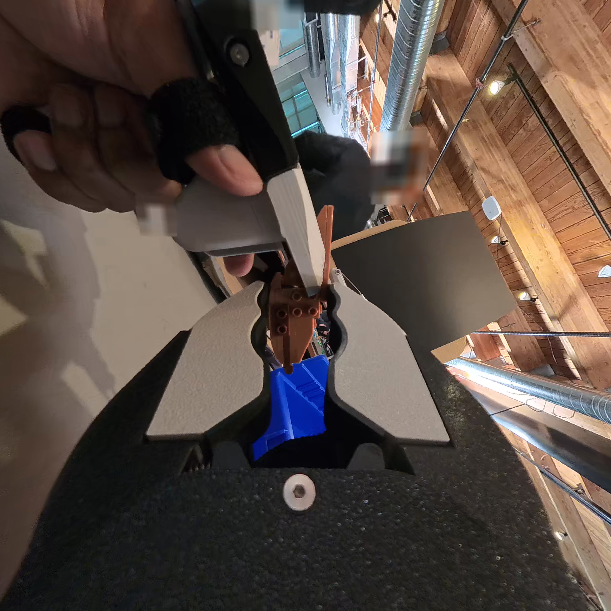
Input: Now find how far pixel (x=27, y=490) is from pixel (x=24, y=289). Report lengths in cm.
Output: Somewhere around 8.9cm.
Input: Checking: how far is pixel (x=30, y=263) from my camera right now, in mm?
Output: 137mm or so.
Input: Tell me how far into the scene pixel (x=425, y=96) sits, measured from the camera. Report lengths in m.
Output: 4.258m or so.
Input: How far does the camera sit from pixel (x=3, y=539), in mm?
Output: Estimated at 94mm.
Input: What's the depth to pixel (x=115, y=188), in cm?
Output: Roughly 12.2cm from the viewpoint.
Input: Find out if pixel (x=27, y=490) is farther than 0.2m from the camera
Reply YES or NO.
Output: NO
